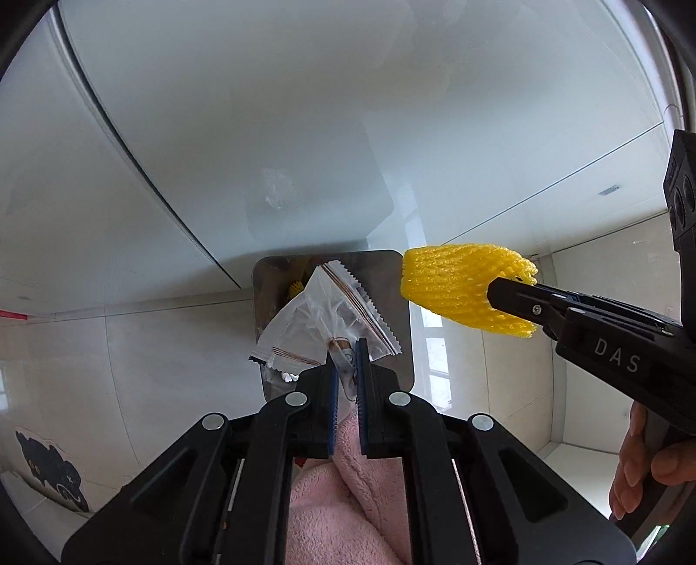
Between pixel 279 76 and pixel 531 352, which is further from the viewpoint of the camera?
pixel 531 352

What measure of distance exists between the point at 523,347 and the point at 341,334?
1.01 metres

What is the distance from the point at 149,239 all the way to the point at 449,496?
28.5 cm

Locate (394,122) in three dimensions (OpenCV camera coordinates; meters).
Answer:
(0.025, -0.086, 0.127)

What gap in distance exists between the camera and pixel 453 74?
8.9 cm

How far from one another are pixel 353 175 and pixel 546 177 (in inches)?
7.93

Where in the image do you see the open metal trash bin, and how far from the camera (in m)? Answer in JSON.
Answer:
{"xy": [404, 330], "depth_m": 0.366}

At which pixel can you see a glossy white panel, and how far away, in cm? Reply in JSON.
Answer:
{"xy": [261, 130], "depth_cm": 11.6}

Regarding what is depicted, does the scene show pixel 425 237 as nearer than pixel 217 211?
No

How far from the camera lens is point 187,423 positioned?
0.53 metres

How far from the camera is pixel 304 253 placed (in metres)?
0.38

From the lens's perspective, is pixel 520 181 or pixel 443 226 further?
pixel 443 226

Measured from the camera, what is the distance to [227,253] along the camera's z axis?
12.03 inches

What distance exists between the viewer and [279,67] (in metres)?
0.08

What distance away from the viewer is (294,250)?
1.166 ft

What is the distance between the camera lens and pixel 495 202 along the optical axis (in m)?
0.27

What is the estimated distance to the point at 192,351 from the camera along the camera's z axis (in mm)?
571

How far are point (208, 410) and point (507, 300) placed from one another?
2.281 feet

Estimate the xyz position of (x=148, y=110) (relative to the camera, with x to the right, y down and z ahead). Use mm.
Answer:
(-88, -75, 74)

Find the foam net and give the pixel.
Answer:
(456, 286)
